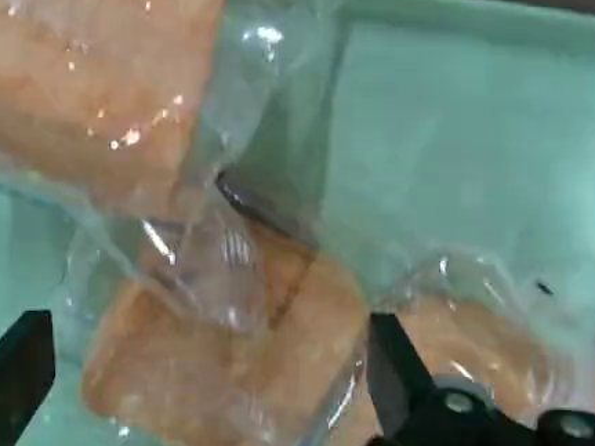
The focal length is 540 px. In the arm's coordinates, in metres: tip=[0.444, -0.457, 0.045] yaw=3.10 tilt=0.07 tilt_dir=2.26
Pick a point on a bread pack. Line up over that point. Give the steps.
Bread pack: pixel (225, 361)
Going straight down, the gripper lands at: (214, 313)
Gap right in the picture ~ 0.004 m
Gap up in the picture ~ -0.015 m
Picture right, in the arm's axes = (cos(yaw), sin(yaw)) = (cos(3.10), sin(3.10)) = (-0.999, 0.042)
Picture up, in the arm's axes = (-sin(yaw), cos(yaw)) = (-0.042, -0.999)
Move = gap right * picture right + gap up * picture up = 0.004 * (-0.999, 0.042) + (-0.015) * (-0.042, -0.999) = (-0.003, 0.015) m
New position = tip + move = (0.444, -0.457) + (-0.003, 0.015) = (0.441, -0.442) m
Distance to move = sqrt((-0.003)**2 + 0.015**2) = 0.015 m
Lined up before moving (within 0.02 m)? 0.015 < 0.02, so yes
